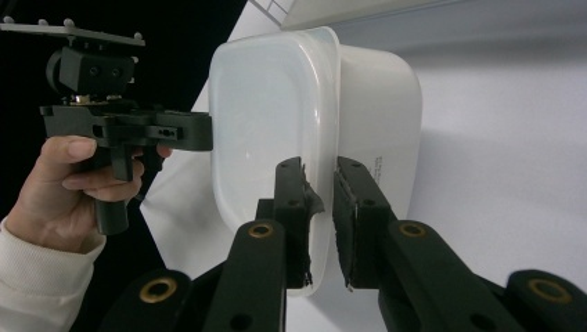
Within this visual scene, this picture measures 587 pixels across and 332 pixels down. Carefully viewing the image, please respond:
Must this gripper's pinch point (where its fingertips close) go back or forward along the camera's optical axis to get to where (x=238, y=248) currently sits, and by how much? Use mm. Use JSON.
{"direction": "back", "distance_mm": 48}

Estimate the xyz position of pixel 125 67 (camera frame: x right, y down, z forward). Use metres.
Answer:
(-0.139, -0.082, 0.249)

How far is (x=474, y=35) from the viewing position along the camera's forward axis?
0.177m

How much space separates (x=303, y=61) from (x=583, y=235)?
124 millimetres

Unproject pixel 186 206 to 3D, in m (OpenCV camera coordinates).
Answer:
(-0.132, 0.051, 0.372)

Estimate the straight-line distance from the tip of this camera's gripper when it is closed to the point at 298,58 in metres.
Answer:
0.048

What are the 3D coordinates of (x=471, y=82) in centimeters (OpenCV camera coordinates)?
(10.0, -4.7, 16.8)

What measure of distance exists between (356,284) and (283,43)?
3.85 inches

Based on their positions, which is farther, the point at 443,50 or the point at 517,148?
the point at 443,50

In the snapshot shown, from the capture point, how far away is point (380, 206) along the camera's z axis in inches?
2.97

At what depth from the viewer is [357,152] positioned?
5.08 inches

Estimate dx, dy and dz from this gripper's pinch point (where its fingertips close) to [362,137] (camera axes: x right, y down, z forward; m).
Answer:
(0.020, -0.018, 0.015)

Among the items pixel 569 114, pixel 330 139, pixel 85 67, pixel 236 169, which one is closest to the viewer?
pixel 330 139

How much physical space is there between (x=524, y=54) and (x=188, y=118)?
0.193 m

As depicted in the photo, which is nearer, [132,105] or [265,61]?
[265,61]

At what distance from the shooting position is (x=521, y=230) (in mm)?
127

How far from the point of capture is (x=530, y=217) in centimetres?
12.6

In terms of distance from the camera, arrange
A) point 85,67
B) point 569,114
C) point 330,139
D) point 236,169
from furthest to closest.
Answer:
point 85,67 > point 236,169 > point 569,114 > point 330,139

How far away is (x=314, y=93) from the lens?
0.102 m

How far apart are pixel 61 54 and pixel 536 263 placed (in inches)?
12.29

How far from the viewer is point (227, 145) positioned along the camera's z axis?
19.2 cm

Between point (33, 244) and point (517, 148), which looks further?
point (33, 244)

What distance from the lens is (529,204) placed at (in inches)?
5.06

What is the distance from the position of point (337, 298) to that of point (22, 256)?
0.869ft

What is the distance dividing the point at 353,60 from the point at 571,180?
10.1 centimetres

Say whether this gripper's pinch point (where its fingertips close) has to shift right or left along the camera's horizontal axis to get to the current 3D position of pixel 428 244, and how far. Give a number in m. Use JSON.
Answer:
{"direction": "right", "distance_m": 0.021}

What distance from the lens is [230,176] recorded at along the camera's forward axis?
19.0 centimetres
